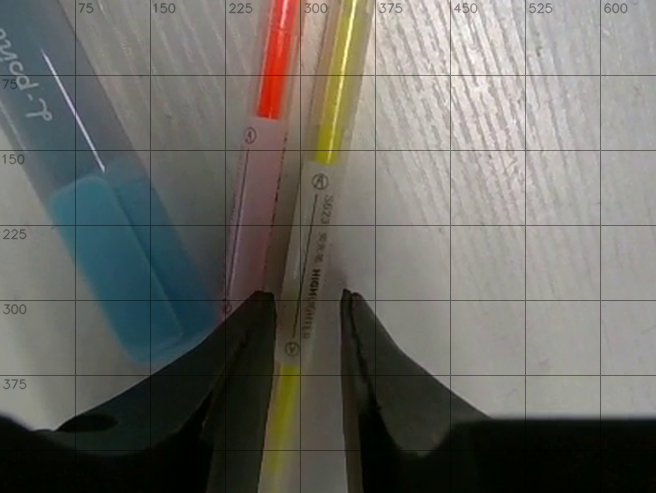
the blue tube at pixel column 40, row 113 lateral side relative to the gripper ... Left
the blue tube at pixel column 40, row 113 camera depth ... 0.14 m
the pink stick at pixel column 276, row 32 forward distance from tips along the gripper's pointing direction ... 0.04 m
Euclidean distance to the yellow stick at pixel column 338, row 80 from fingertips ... 0.05 m
